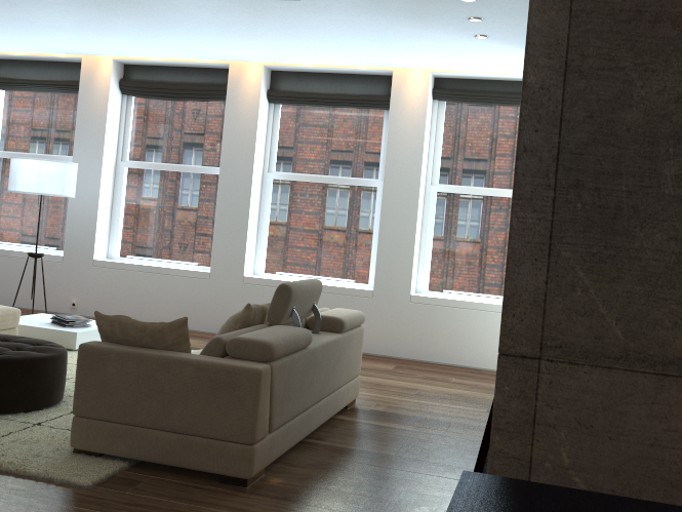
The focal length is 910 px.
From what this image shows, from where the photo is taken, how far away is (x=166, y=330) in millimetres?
4661

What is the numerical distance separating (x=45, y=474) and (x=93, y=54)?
6.83 meters

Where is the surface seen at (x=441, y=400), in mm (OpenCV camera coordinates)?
(798, 1152, 7399)

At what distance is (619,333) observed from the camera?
7.57 ft

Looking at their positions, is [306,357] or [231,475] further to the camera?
[306,357]

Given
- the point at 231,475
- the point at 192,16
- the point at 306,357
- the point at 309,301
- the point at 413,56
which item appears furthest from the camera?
the point at 413,56

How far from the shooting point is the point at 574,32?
7.61 ft

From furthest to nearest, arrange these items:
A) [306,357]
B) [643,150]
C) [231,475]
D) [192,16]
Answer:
[192,16] → [306,357] → [231,475] → [643,150]

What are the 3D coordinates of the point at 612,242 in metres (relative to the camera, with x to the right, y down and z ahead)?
(0.67, -0.03, 2.31)

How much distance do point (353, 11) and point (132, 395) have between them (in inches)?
149

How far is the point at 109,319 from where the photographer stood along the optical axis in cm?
471

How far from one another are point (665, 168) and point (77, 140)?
9.06 metres

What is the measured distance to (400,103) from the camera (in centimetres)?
953

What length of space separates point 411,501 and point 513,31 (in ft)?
13.8

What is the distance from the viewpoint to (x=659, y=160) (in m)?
2.28

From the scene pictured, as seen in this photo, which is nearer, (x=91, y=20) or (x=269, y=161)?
(x=91, y=20)

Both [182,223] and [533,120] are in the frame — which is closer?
[533,120]

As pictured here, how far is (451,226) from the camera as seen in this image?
9.77 m

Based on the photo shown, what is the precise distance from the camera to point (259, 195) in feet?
33.5

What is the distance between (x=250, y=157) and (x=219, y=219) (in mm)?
763

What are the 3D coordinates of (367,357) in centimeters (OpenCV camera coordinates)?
(27, 104, 942)

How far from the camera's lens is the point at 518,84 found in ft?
31.3

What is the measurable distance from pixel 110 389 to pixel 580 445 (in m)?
2.89
